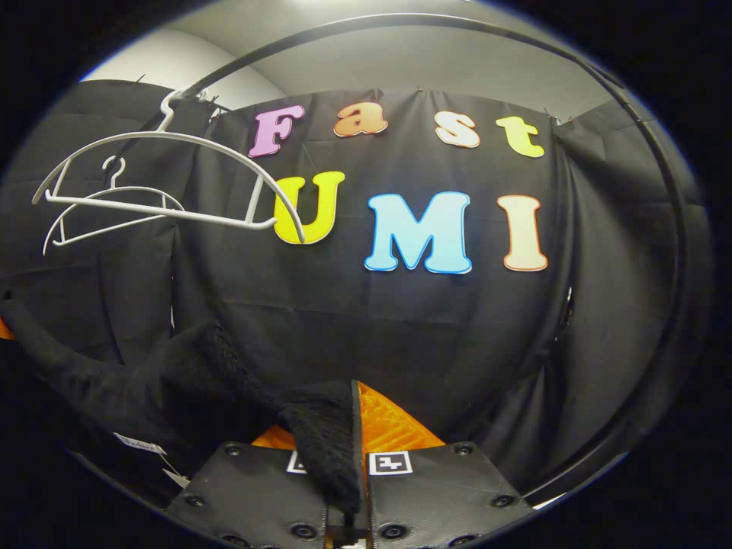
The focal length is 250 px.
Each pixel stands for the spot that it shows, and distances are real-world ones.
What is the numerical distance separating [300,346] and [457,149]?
1006mm

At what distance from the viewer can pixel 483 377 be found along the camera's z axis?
71.7cm

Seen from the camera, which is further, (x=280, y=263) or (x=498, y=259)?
(x=280, y=263)

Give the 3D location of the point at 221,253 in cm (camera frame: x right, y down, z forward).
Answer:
(-61.9, -10.7, 92.2)

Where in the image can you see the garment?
[194,374]

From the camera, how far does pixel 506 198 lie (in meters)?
0.71

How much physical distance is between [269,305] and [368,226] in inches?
19.18

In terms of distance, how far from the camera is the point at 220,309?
89.9 centimetres

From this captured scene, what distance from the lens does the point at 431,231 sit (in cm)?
76.6

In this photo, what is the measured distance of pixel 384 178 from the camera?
0.82 metres

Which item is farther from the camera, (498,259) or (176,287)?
(176,287)

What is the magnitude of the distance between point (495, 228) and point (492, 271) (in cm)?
16.0

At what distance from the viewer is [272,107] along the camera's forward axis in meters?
0.89

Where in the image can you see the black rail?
(681, 230)

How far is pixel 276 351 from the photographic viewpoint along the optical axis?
82.1 cm

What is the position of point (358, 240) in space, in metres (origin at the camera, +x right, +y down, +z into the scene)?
(-0.024, -0.130, 0.820)

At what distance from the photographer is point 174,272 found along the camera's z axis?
983 mm

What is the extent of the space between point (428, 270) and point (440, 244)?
103 millimetres
